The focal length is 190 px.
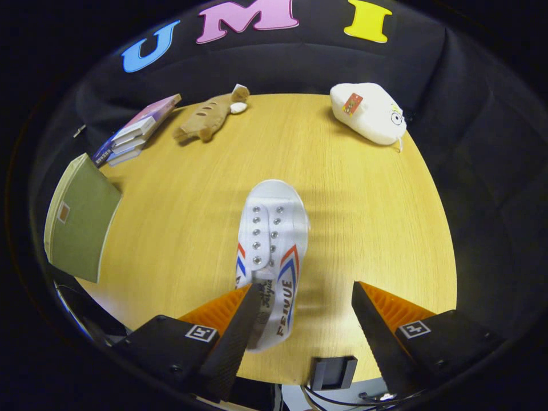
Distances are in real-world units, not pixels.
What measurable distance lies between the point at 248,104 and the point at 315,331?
66.4 cm

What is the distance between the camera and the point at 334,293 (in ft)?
0.686

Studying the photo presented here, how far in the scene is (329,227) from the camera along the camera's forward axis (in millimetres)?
263

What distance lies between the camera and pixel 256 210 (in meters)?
0.231

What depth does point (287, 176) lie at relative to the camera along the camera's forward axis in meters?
0.325

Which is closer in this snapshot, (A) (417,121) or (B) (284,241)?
(B) (284,241)

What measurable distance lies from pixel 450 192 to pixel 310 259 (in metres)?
0.672

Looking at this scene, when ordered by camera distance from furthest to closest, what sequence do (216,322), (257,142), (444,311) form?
(257,142), (444,311), (216,322)

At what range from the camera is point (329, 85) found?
1.779ft

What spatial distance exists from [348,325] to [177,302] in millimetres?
246

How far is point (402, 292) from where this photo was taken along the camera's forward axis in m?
0.191

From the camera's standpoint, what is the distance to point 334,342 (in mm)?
169

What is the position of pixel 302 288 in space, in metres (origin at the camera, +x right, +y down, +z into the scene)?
(0.033, 0.123, 0.219)

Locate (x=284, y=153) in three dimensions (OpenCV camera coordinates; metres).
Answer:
(0.018, -0.119, 0.361)

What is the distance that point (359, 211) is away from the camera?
0.893ft

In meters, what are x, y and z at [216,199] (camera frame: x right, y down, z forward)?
(-0.100, -0.012, 0.314)

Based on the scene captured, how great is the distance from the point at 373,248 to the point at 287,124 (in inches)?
14.65

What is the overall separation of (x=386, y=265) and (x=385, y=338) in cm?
19.2

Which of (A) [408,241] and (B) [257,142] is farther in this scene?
(B) [257,142]

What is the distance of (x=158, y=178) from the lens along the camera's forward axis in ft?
1.219

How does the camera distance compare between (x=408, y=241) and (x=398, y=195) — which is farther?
(x=398, y=195)

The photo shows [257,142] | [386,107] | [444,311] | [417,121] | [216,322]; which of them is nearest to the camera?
[216,322]

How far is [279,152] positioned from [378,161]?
0.664ft
